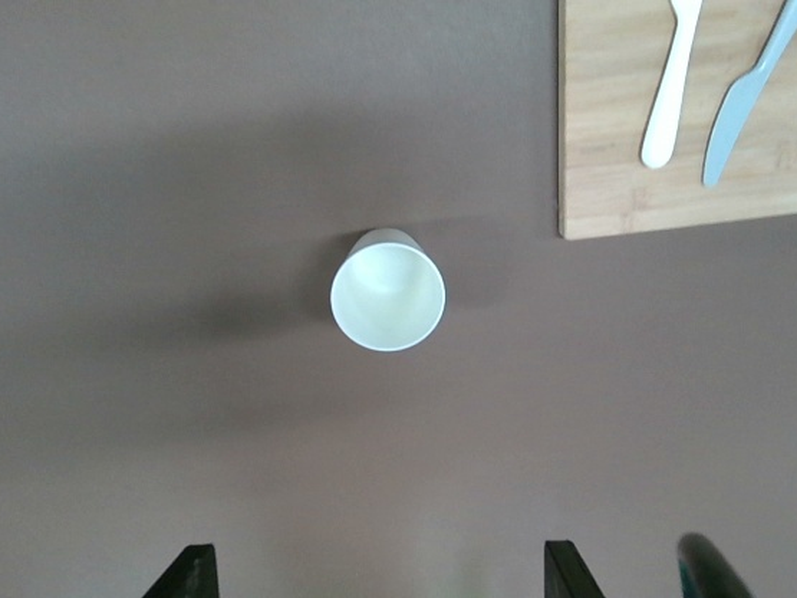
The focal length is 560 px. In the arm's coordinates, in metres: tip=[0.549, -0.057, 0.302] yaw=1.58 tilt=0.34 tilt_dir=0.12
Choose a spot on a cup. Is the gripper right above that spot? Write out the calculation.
Cup: at (389, 288)
Spot straight below the gripper: (383, 257)
Offset right in the picture ≈ 0.004 m
Offset up in the picture ≈ -0.023 m
Picture right, in the arm's axes = (cos(yaw), sin(yaw)) = (cos(1.58), sin(1.58)) = (-0.009, 1.000)
Picture up, in the arm's axes = (-sin(yaw), cos(yaw)) = (-1.000, -0.009)
Move = offset right × picture right + offset up × picture up = 0.004 × (-0.009, 1.000) + (-0.023) × (-1.000, -0.009) = (0.023, 0.004) m
Goal = tip + move = (0.549, -0.057) + (0.023, 0.004) = (0.572, -0.053) m
Length of the move = √(0.023² + 0.004²) = 0.023 m
Lined up (within 0.02 m)? 0.023 ≥ 0.02, so no
